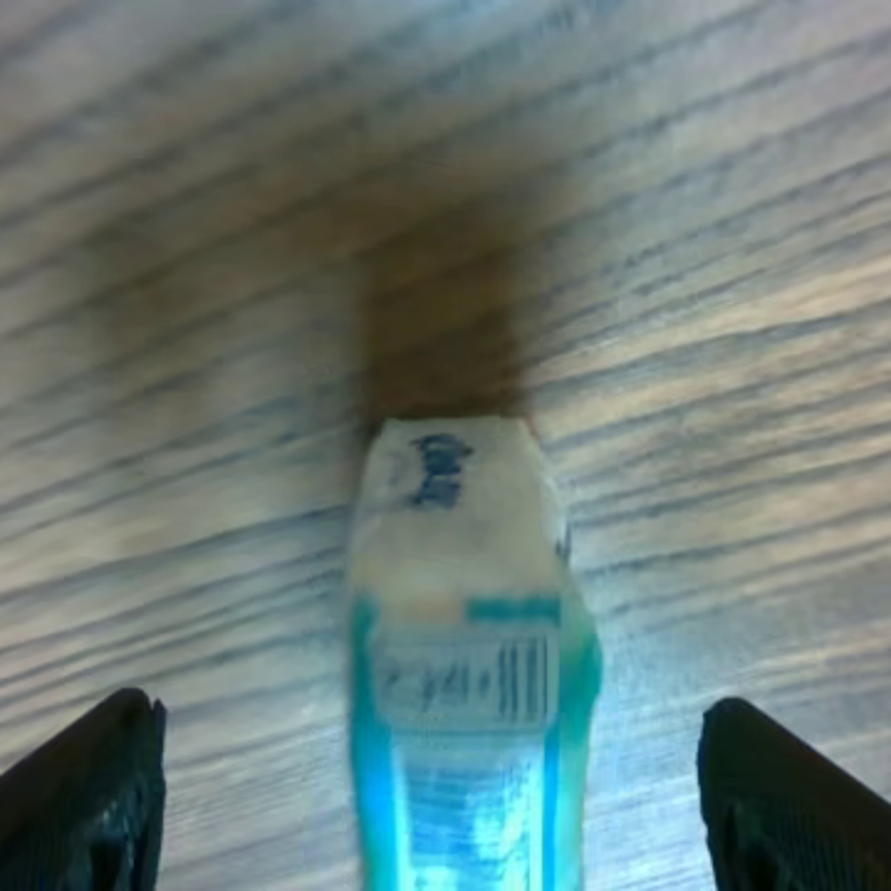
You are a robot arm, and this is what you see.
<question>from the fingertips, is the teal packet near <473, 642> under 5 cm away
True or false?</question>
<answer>True</answer>
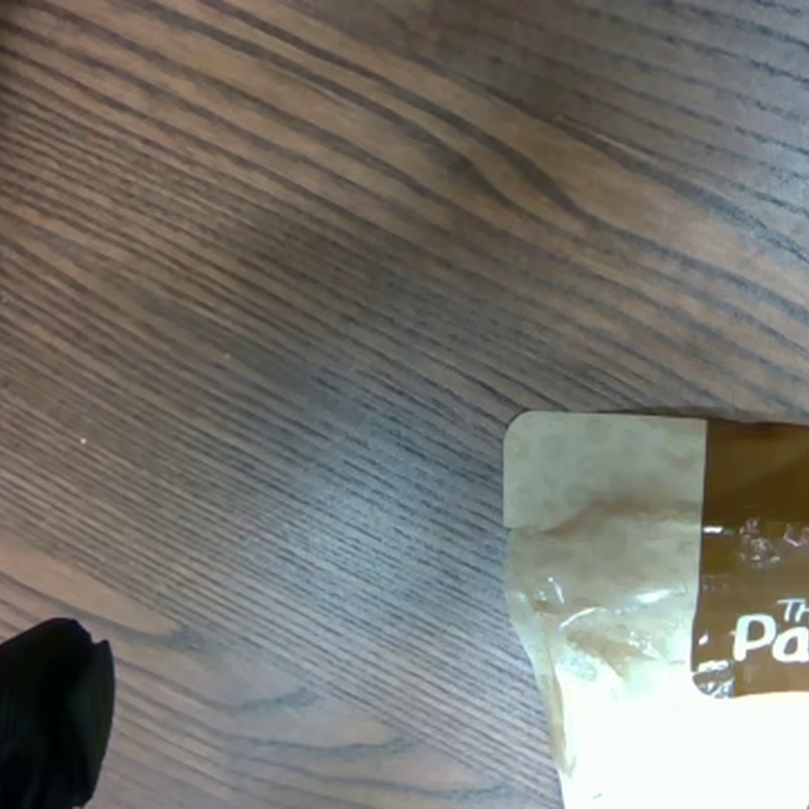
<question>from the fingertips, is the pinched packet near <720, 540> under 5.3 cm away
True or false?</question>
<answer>False</answer>
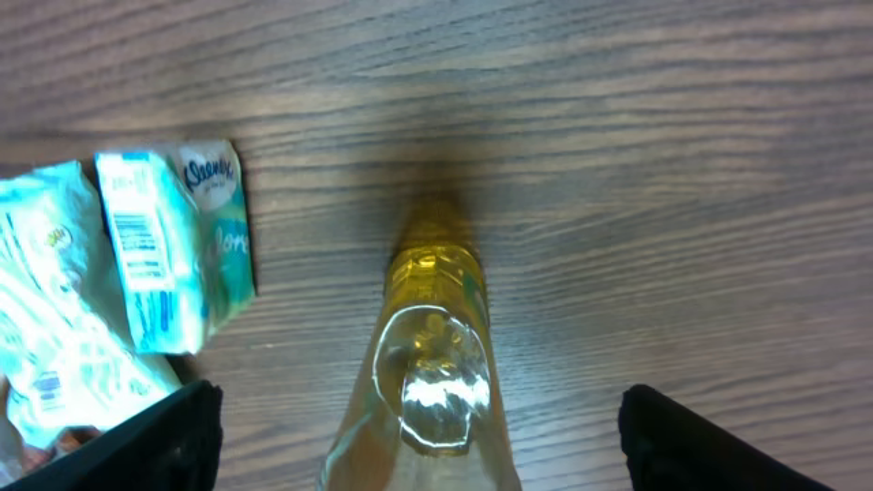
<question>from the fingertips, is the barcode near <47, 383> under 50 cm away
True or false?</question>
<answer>True</answer>
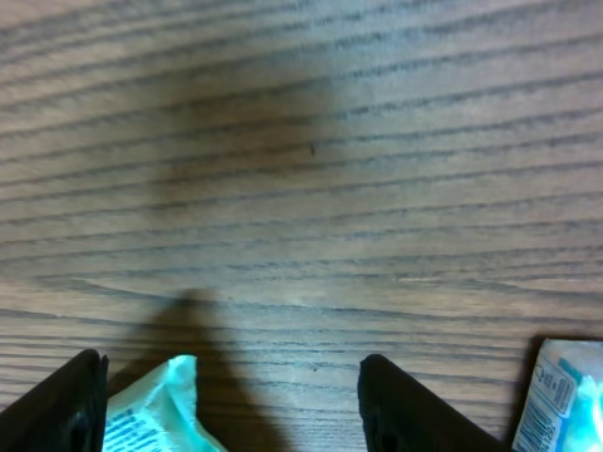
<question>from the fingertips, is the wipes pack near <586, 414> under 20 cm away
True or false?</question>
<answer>True</answer>
